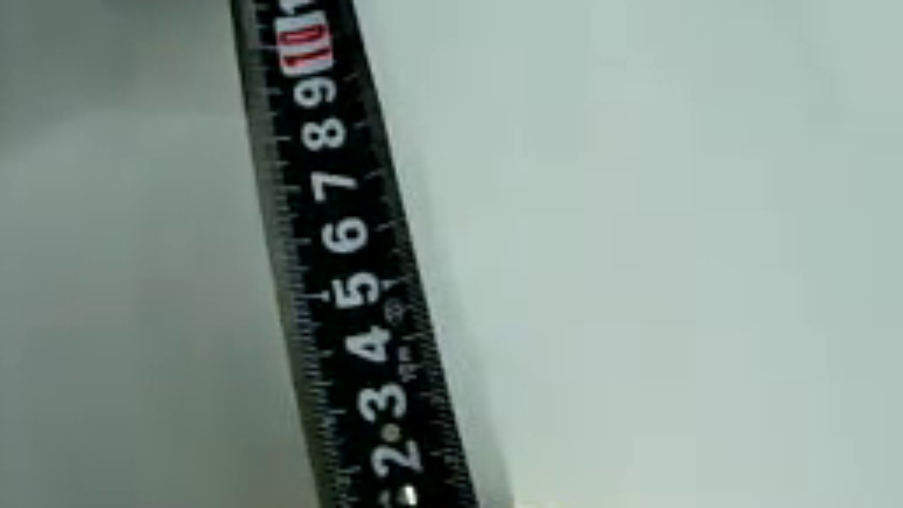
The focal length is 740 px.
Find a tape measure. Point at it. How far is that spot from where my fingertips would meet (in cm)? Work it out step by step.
Where the fingertips would meet: pixel (447, 489), depth ≈ 12.5 cm
Tape measure: pixel (397, 488), depth ≈ 10.7 cm
Ahead = object depth - fingertip depth = 10.7 - 12.5 = -1.8 cm
Right of the fingertips ≈ -0.8 cm
Down from the fingertips ≈ -0.9 cm
Distance = √(ahead² + right² + down²) = √((-1.8)² + (-0.8)² + (-0.9)²) = 2.2 cm
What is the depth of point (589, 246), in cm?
13.8
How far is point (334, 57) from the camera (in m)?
0.131
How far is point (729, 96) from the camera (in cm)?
14.8
